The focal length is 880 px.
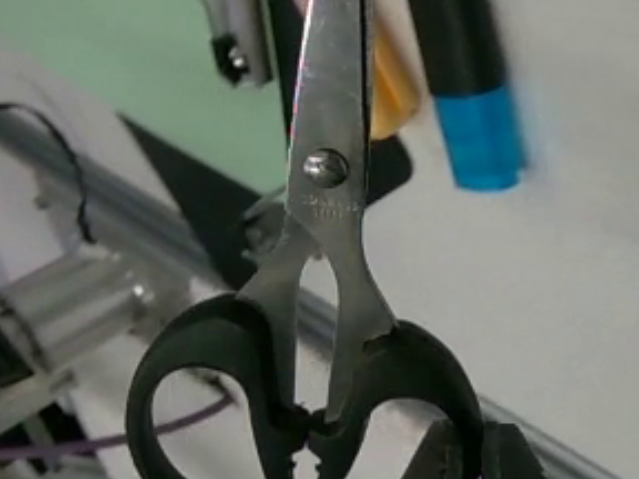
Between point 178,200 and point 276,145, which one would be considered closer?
point 276,145

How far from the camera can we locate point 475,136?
26.9cm

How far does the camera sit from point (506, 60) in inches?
10.33

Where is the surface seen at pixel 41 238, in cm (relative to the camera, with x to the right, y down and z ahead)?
(-22.4, 0.1, 76.9)

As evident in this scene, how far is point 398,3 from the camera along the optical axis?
0.288 metres

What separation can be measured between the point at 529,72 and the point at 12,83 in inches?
18.16

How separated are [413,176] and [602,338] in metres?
0.093

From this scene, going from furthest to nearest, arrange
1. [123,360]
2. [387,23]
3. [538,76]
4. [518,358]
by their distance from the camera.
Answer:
[123,360] > [518,358] > [387,23] > [538,76]

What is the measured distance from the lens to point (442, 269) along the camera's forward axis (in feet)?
1.129

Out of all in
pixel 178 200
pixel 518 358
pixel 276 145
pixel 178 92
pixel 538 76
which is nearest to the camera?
pixel 538 76

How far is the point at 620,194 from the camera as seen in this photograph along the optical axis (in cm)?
25.0

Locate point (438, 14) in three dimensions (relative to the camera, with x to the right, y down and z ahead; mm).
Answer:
(35, -65, 256)

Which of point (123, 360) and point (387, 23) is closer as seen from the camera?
point (387, 23)

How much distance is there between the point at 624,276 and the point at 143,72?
269 mm

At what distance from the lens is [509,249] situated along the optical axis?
0.305 metres

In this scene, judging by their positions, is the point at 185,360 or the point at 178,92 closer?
the point at 185,360

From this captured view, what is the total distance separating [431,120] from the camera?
0.305 meters

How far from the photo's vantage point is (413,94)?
302 mm

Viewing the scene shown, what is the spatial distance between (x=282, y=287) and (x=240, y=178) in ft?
0.940

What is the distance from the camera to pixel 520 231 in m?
0.295

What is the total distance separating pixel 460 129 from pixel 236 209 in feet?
0.674

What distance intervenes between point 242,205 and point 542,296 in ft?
0.620

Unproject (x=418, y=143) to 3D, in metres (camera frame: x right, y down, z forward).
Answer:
(0.036, -0.035, 0.317)
